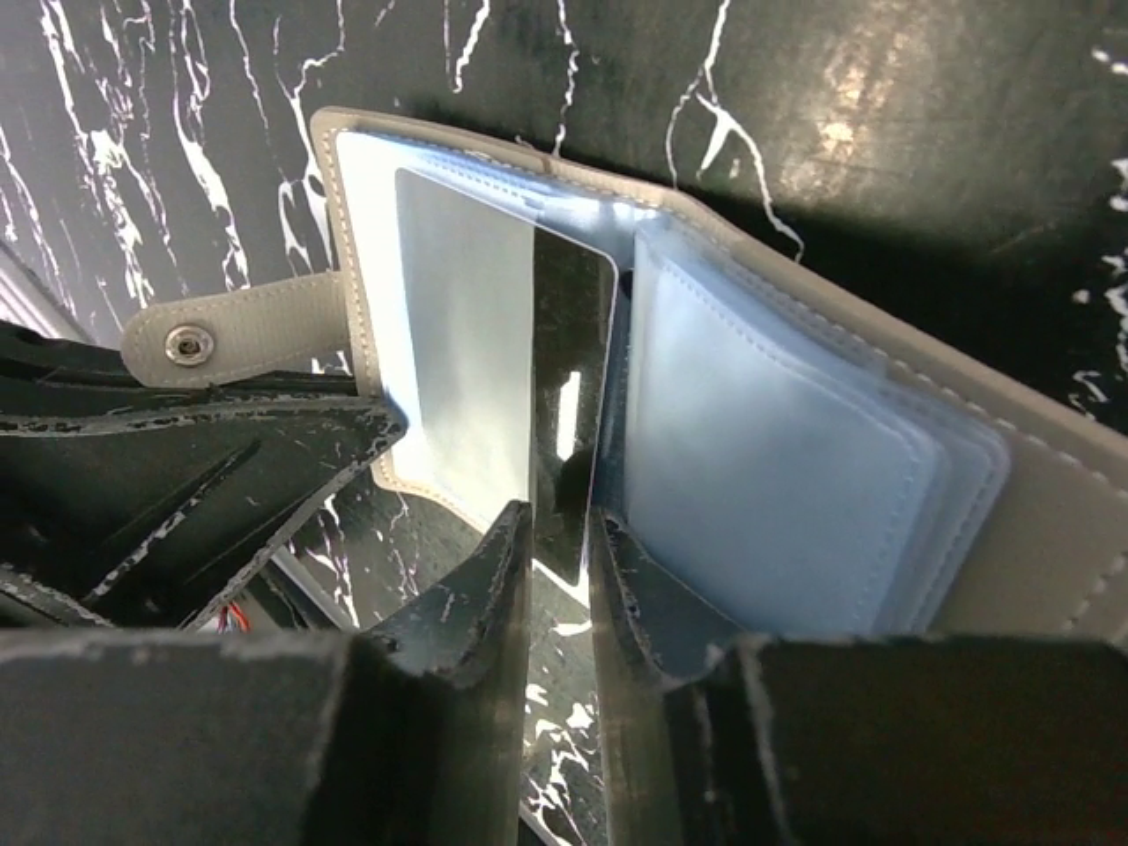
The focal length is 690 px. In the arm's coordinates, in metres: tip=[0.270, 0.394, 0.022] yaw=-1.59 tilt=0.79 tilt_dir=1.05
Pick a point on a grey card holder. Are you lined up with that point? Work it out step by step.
Grey card holder: pixel (823, 467)
Spot straight below the gripper: (562, 520)
Offset right in the image: about 0.056 m
Offset up in the image: about 0.042 m
Image right, in the arm's axes = (cos(yaw), sin(yaw)) = (cos(-1.59), sin(-1.59)) = (-0.019, -1.000)
Image up, in the arm's axes = (-sin(yaw), cos(yaw)) = (1.000, -0.019)
Move = offset right * image right + offset up * image up = 0.056 * (-0.019, -1.000) + 0.042 * (1.000, -0.019) = (0.041, -0.057) m
Target = tip + move = (0.270, 0.394) + (0.041, -0.057) = (0.311, 0.337) m
Length of the move = sqrt(0.041^2 + (-0.057)^2) = 0.070 m
Lined up (within 0.02 m)? 0.070 >= 0.02, so no
